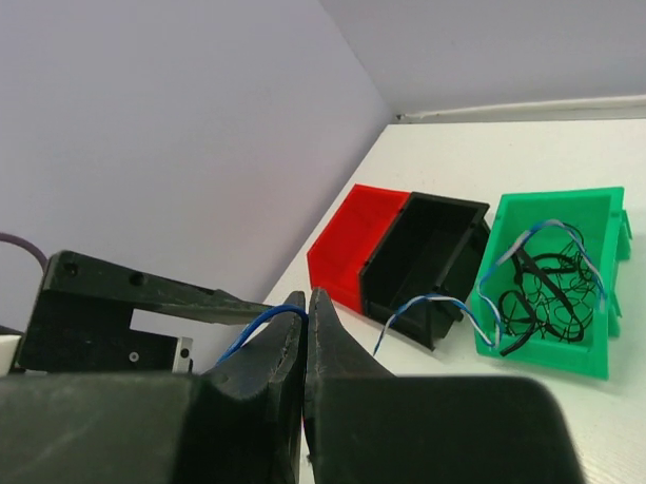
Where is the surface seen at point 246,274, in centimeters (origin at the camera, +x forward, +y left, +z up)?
(76.7, 14.1, -6.0)

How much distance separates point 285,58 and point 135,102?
0.27 metres

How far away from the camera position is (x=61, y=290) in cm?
21.6

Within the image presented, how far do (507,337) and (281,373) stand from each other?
1.296ft

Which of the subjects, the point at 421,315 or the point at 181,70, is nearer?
the point at 421,315

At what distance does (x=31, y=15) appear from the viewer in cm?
51.5

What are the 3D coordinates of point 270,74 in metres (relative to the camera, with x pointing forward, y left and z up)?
(0.714, 0.090, 0.287)

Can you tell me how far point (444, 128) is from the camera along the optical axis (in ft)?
2.49

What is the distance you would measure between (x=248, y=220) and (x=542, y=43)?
528 mm

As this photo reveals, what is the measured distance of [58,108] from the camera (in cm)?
54.9

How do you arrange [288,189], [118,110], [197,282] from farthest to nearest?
[288,189]
[197,282]
[118,110]

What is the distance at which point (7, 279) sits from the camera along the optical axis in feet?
1.82

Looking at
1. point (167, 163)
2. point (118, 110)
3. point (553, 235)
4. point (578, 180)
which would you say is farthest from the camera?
point (167, 163)

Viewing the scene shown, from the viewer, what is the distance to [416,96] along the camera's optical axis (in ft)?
2.70

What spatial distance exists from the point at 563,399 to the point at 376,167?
53.0cm

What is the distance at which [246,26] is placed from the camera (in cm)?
67.3

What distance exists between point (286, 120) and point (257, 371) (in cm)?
71.8

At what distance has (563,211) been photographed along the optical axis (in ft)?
1.47

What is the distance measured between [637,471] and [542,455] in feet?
1.39

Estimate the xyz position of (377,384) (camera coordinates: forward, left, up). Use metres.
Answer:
(0.033, -0.004, -0.011)

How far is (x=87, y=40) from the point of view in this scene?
0.55m

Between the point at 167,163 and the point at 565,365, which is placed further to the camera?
the point at 167,163

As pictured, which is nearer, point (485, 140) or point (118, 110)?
point (118, 110)
